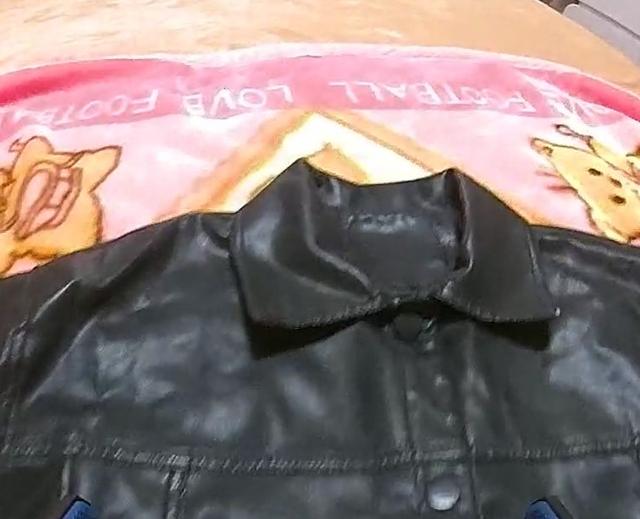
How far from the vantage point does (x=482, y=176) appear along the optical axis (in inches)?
17.26

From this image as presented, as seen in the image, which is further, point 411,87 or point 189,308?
point 411,87

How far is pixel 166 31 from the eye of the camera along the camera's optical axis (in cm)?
78.3

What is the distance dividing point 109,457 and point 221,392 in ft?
0.213

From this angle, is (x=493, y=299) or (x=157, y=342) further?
(x=493, y=299)

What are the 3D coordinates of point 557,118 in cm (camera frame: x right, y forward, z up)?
(27.5, 55.6, 17.6)

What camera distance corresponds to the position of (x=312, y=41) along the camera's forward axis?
0.729m

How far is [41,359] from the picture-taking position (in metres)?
0.240

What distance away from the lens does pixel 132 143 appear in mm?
464

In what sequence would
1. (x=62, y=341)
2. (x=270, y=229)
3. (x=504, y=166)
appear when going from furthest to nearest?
(x=504, y=166)
(x=270, y=229)
(x=62, y=341)

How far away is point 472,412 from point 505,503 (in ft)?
0.173

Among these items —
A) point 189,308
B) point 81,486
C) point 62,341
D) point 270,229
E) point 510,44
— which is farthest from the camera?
point 510,44

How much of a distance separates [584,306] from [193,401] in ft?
0.802

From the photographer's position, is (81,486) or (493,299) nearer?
(81,486)

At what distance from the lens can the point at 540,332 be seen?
29.2 centimetres

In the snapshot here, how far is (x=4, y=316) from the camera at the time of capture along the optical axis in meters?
0.252

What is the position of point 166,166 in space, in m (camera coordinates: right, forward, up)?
(-0.129, 0.430, 0.083)

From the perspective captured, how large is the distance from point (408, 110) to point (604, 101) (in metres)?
0.298

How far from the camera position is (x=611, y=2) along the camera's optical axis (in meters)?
1.697

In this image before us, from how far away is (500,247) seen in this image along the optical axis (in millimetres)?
319

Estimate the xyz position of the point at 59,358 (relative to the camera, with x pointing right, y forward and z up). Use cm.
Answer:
(-13.7, 24.6, -4.8)

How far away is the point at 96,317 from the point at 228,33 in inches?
24.76

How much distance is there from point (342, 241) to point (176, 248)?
0.102 meters
